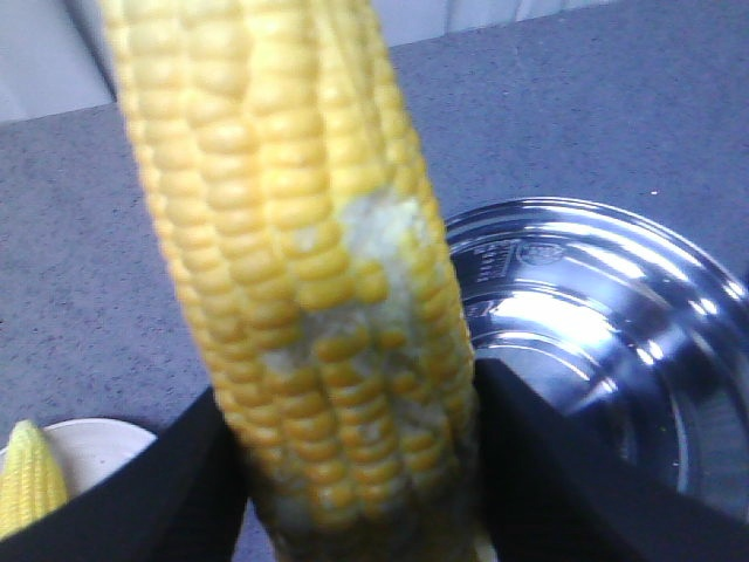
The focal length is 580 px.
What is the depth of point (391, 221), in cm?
8.6
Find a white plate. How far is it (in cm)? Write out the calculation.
Location: (91, 447)
Endpoints: (59, 462), (141, 428)
Apparent size = √((141 − 59)² + (462 − 428)²) = 89 px
Actual size ≈ 6.0 cm
Depth = focal length × actual size ÷ apparent size = 580 × 6.0 ÷ 89 = 39.1 cm
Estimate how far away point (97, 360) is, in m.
0.463
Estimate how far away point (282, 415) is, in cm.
9.2
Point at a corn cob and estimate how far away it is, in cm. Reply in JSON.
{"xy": [293, 204], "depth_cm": 8.0}
